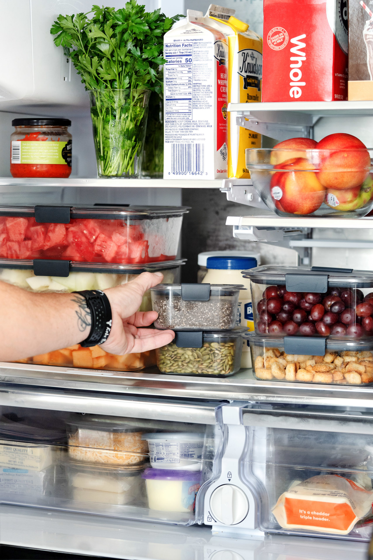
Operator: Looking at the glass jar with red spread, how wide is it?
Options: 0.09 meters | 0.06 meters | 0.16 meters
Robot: 0.09 meters
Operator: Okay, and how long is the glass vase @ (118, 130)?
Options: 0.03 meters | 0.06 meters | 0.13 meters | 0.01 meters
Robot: 0.13 meters
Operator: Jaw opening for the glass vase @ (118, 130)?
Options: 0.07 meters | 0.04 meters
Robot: 0.07 meters
